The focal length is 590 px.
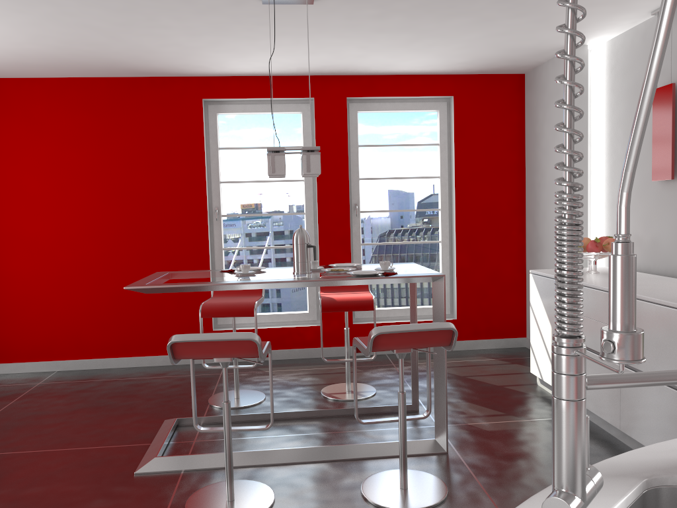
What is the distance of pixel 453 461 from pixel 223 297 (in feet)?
6.88

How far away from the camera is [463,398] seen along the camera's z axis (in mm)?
4194

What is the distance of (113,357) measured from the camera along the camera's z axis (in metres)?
5.34

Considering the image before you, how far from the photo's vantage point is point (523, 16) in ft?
12.7

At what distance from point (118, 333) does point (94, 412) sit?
130 cm

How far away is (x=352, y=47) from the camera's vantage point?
4457mm

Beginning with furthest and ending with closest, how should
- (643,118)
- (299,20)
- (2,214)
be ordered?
(2,214)
(299,20)
(643,118)

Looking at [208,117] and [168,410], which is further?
[208,117]

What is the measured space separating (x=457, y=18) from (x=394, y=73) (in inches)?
60.6

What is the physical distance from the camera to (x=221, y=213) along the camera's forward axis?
5458 mm

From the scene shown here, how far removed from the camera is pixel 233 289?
10.4ft

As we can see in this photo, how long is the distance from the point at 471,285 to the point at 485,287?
144mm

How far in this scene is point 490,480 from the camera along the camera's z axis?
2.92 meters

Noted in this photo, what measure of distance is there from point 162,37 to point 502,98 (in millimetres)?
3116

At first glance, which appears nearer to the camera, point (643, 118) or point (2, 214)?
point (643, 118)

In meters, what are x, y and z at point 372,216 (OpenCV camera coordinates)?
(0.32, -0.36, 5.59)

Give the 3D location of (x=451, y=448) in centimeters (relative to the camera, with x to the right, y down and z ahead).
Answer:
(64, 110, 332)

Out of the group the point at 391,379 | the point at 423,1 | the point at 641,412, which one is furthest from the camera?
the point at 391,379

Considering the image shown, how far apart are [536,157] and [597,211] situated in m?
0.86

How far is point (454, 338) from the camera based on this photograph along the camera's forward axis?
261cm

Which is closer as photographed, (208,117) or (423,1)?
(423,1)

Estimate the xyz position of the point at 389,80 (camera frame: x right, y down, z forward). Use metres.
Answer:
(0.47, -1.60, 5.39)

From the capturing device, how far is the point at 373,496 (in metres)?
2.77
